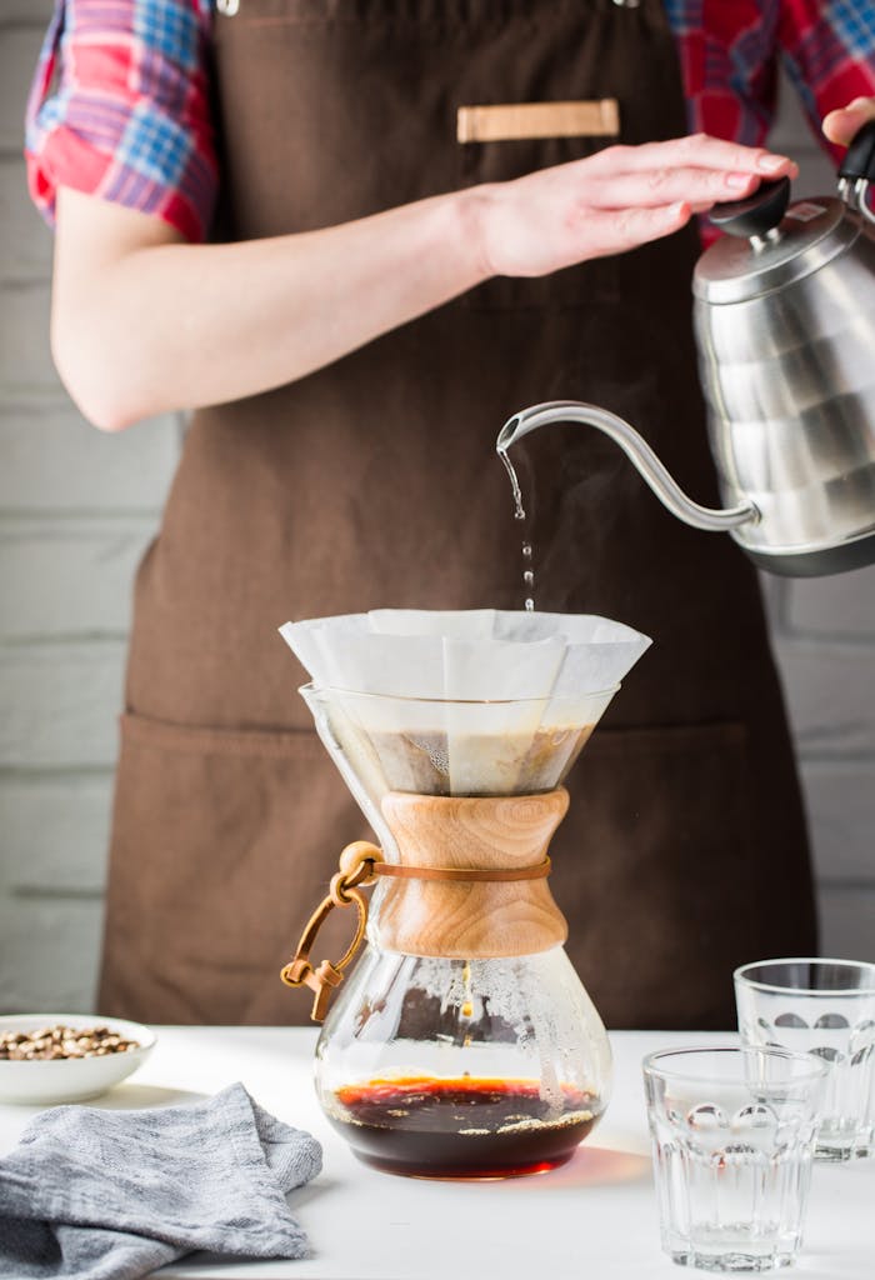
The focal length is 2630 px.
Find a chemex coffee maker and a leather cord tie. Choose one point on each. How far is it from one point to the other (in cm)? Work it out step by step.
Chemex coffee maker: pixel (458, 888), depth ≈ 111.7 cm
Leather cord tie: pixel (349, 894), depth ≈ 114.5 cm
Difference in the image plane ≈ 4.7 cm
Depth difference = 114.5 - 111.7 = 2.8 cm
Straight-line distance = sqrt(difference in the image plane^2 + depth difference^2) = sqrt(4.7^2 + 2.8^2) = 5.5 cm
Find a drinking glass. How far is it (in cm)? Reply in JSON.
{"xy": [733, 1153], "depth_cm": 102.2}
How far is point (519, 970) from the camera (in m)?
1.120
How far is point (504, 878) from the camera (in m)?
1.122
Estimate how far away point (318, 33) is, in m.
1.688
